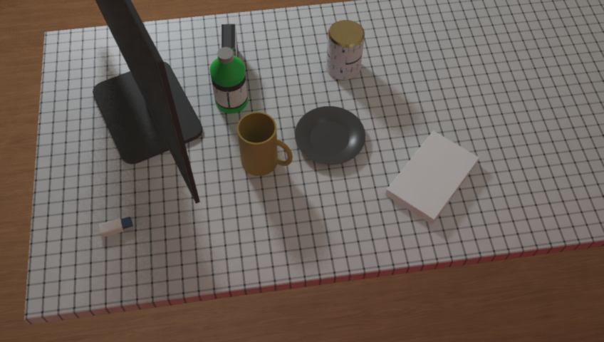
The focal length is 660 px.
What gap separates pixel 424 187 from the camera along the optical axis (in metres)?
1.232

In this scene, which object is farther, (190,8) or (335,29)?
(190,8)

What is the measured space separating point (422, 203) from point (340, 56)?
1.125 ft

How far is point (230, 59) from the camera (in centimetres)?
123.2

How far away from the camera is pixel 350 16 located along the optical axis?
1.484m

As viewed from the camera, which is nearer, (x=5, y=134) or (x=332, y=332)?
(x=332, y=332)

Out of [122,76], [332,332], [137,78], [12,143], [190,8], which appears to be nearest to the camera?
[137,78]

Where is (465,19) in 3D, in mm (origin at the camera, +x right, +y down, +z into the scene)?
(370, -342, 1483)

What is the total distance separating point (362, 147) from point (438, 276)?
2.912ft

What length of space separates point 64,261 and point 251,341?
0.868 meters

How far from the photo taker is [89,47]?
1.430m

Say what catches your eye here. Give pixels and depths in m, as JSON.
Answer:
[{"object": "mug", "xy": [263, 152], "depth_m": 1.196}, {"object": "box", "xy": [431, 177], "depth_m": 1.244}, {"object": "plate", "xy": [330, 135], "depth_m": 1.311}, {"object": "bottle", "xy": [228, 82], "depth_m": 1.256}]

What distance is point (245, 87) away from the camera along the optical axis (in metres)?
1.308

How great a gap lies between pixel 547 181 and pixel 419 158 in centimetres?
25.2

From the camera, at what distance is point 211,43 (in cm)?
143.8

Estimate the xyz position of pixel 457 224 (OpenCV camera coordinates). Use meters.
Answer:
(0.289, 0.100, 1.217)

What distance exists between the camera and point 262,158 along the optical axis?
47.78 inches

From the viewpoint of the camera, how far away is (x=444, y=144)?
128.1cm
